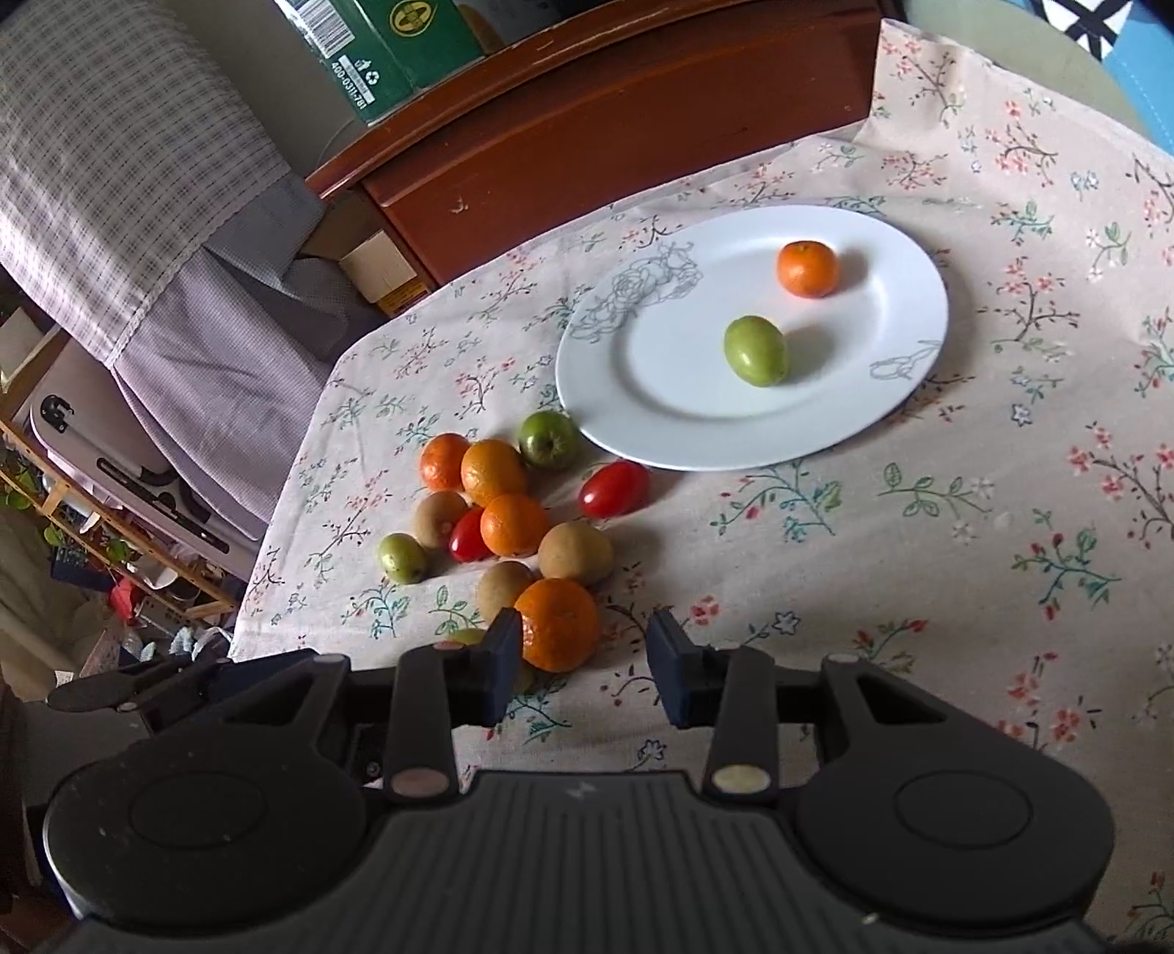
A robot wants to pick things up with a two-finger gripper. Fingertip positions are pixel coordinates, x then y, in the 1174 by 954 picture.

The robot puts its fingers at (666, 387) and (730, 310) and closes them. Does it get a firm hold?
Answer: No

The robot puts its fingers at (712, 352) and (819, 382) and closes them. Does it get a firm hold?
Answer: Yes

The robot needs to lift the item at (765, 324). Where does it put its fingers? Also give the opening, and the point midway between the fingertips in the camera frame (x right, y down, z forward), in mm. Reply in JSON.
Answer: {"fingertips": [[710, 382], [812, 352]], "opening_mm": 50, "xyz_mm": [82, -58, 234]}

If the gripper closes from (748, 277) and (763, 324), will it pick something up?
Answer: No

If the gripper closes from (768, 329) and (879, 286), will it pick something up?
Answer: No

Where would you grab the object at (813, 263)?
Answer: [[748, 293], [871, 269]]

